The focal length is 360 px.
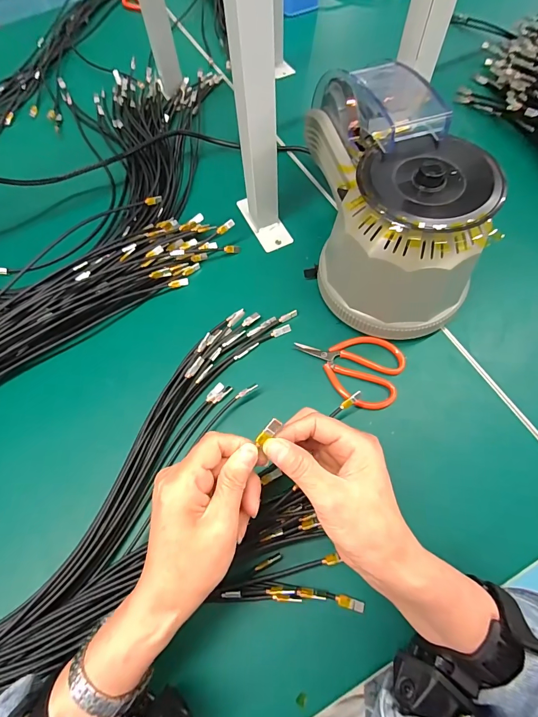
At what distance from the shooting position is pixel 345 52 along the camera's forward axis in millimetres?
648

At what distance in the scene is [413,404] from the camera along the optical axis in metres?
0.37

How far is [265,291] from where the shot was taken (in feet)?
1.45

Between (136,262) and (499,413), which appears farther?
(136,262)

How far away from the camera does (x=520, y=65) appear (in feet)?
1.82

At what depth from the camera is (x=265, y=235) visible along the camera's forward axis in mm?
466

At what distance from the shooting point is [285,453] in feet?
0.78

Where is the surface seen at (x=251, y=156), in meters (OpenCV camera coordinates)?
(-0.018, -0.211, 0.371)

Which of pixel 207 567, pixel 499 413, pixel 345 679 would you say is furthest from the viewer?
pixel 499 413

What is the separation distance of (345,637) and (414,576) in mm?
119

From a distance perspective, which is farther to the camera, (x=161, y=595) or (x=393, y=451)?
(x=393, y=451)

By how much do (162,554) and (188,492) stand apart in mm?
38

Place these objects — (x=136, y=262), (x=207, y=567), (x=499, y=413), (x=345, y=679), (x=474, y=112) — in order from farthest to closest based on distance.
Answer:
(x=474, y=112), (x=136, y=262), (x=499, y=413), (x=345, y=679), (x=207, y=567)

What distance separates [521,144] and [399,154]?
34.1 cm

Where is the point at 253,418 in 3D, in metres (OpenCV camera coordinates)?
(-0.016, 0.062, 0.369)

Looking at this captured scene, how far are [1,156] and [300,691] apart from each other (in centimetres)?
78.4

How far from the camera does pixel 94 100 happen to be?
24.07 inches

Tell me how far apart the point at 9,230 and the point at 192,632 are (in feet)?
1.82

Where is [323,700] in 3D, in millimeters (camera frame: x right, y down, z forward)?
(42, 264, 275)

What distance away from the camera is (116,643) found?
211mm

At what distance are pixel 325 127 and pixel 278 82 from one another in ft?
1.06

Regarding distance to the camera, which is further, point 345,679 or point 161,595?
point 345,679

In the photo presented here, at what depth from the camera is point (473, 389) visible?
360 millimetres
